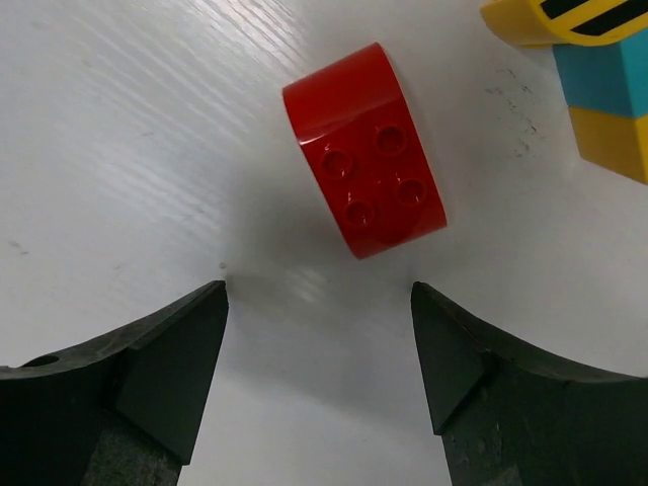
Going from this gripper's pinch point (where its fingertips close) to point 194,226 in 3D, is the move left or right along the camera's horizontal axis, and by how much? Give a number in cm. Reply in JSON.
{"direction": "left", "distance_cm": 4.3}

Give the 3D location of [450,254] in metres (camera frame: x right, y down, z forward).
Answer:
(0.043, 0.005, 0.146)

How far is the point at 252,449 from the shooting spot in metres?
0.192

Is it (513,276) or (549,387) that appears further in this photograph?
(513,276)

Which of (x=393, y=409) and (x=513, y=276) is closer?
(x=513, y=276)

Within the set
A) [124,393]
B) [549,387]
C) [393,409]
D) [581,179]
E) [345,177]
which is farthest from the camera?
[393,409]

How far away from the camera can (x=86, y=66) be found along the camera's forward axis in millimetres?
120

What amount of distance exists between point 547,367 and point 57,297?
171 mm

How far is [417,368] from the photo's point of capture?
0.169 m

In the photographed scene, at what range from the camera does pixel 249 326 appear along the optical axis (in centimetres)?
16.0

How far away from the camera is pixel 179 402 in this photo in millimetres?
106

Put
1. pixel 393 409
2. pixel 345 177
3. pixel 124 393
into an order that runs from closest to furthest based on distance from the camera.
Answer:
pixel 124 393
pixel 345 177
pixel 393 409

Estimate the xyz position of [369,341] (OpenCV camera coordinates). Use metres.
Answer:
(0.015, 0.042, 0.163)

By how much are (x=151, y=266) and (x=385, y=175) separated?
0.312 feet

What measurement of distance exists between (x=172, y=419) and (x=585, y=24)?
0.136 metres

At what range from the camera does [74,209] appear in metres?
0.140

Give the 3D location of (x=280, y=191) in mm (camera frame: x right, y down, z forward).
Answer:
(-18, -16, 136)

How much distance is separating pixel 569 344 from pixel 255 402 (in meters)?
0.137

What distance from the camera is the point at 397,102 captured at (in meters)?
0.106

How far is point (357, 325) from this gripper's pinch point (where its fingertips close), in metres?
0.024

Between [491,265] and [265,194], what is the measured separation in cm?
8.6

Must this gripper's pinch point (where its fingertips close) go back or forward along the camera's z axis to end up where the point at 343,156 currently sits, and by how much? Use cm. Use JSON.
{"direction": "back", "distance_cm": 3.9}

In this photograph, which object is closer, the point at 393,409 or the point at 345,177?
the point at 345,177

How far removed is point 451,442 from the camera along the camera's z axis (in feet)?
0.326

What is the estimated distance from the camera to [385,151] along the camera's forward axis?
10.9 centimetres

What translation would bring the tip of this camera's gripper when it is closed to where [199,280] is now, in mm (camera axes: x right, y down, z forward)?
(-45, -3, 3)
